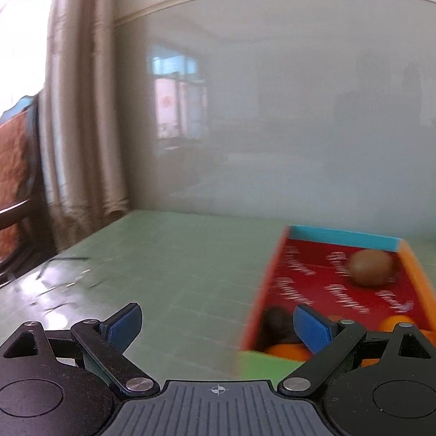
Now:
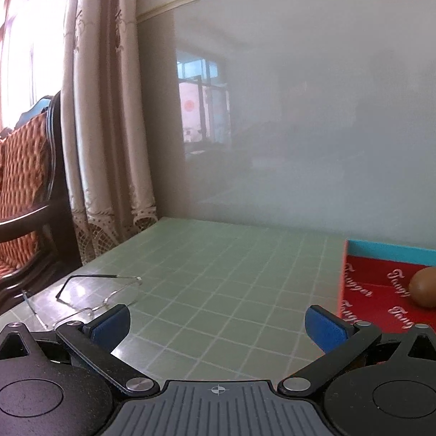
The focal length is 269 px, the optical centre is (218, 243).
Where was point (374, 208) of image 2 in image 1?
[328, 200]
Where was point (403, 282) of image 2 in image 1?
[343, 263]
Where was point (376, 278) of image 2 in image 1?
[317, 259]
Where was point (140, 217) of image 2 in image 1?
[112, 210]
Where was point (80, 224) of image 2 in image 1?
[57, 217]
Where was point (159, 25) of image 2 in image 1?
[135, 30]
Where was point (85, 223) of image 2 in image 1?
[61, 216]
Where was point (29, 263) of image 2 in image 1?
[10, 256]
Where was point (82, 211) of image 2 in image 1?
[59, 204]
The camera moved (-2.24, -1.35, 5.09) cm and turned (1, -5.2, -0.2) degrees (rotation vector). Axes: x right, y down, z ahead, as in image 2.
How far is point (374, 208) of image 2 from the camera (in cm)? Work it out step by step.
Same point in image 1: (328, 200)
Lens distortion: too large to triangulate
Depth by eye ~ 43.7 cm
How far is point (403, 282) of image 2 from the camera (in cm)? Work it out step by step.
Same point in image 1: (343, 263)
Lens distortion: too large to triangulate
Depth by eye ~ 27.9 cm
